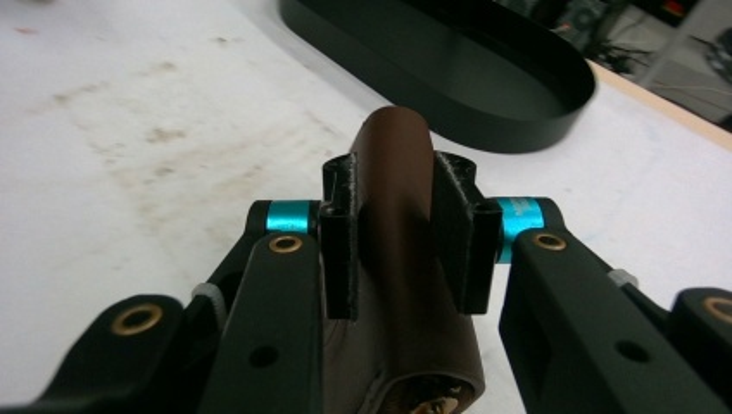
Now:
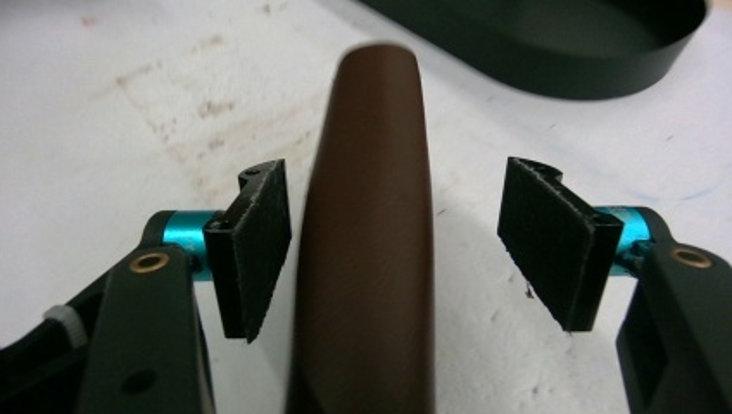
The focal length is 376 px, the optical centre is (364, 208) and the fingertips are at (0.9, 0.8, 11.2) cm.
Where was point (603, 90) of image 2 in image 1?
[518, 146]
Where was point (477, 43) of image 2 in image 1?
[415, 96]
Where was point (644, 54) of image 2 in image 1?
[552, 119]
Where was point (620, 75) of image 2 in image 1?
[532, 134]
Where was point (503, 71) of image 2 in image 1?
[436, 122]
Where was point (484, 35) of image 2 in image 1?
[421, 90]
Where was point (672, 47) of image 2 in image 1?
[572, 115]
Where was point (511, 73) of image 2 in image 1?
[444, 124]
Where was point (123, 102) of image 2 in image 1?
[63, 121]
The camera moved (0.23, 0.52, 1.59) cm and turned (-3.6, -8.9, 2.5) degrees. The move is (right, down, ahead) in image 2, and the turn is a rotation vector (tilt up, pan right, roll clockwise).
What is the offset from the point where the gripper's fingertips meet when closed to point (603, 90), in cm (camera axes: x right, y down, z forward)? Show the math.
Same point in image 1: (518, 146)
Lens distortion: small
Corrected for the turn = (518, 146) rotated by (3.6, 8.9, -2.5) degrees = (590, 107)
Parallax in y = 107 − 90 = 17 px
Pixels from centre = 107 − 208 = -101 px
Depth = (focal length × move down − pixels from centre × move ahead) / parallax = (376 × 0.52 − (-101) × 1.59) / 17 = (195.52 − (-160.59)) / 17 = 356.11 / 17 = 20.9 cm
Right of the camera ≈ 13.4 cm
Down from the camera ≈ -6.6 cm
Offset = (right, down, depth) − fingertips = (13.4, -6.6, 20.9) − (0.9, 0.8, 11.2) = (12.5, -7.4, 9.7) cm
Between the fingers? no
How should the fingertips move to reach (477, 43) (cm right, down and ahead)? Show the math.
Same point in image 1: (415, 96)
Lens distortion: small
Corrected for the turn = (415, 96) rotated by (3.6, 8.9, -2.5) degrees = (472, 62)
Parallax in y = 62 − 43 = 19 px
Pixels from centre = 62 − 208 = -146 px
Depth = (focal length × move down − pixels from centre × move ahead) / parallax = (376 × 0.52 − (-146) × 1.59) / 19 = (195.52 − (-232.14)) / 19 = 427.66 / 19 = 22.5 cm
Right of the camera = (x − centre x) × depth / focal length = (477 − 364) × 22.5 / 376 = 6.8 cm
Down from the camera = (y − centre y) × depth / focal length = (43 − 208) × 22.5 / 376 = -9.9 cm
Offset = (right, down, depth) − fingertips = (6.8, -9.9, 22.5) − (0.9, 0.8, 11.2) = (5.9, -10.7, 11.3) cm
Between the fingers? no
